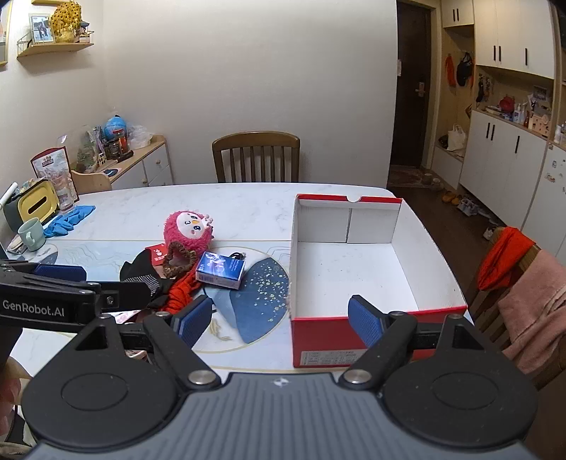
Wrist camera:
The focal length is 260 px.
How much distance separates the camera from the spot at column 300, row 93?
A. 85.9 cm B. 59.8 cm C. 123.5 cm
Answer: C
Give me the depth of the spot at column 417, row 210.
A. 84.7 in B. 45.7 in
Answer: A
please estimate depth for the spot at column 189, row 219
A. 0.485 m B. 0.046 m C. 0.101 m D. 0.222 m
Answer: A
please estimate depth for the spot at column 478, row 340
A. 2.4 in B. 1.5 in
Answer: A
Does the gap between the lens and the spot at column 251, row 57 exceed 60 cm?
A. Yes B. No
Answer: A
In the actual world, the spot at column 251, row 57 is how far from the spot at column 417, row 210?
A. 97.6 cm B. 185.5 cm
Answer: B
